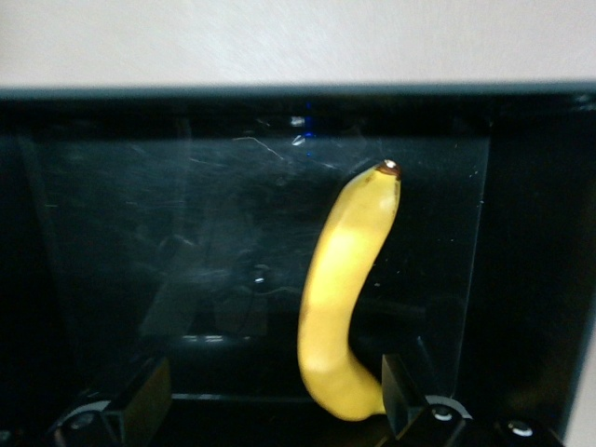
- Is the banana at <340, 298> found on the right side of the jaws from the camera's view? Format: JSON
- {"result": true}
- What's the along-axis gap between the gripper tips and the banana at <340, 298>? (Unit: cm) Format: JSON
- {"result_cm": 5.9}
